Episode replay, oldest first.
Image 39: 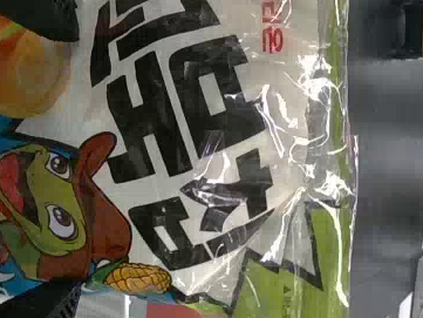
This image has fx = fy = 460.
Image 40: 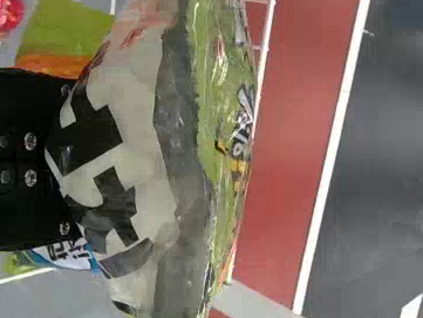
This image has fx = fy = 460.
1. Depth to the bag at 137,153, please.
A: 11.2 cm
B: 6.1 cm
A: 11.2 cm
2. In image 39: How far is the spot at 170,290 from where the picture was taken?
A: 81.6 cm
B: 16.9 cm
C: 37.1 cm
B: 16.9 cm
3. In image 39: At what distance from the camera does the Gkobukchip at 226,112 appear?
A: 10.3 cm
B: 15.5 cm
B: 15.5 cm
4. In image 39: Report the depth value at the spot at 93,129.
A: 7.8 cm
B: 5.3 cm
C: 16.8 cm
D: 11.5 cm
C: 16.8 cm
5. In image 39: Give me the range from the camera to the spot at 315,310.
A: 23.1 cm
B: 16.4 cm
B: 16.4 cm
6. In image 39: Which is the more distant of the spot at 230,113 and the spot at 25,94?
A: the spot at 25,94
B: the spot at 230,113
A: the spot at 25,94
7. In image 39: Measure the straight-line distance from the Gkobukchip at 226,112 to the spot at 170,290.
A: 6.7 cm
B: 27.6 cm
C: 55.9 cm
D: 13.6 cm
A: 6.7 cm
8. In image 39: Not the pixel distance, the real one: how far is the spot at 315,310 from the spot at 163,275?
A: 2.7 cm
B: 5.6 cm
B: 5.6 cm
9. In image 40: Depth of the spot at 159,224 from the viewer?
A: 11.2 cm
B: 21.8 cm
A: 11.2 cm
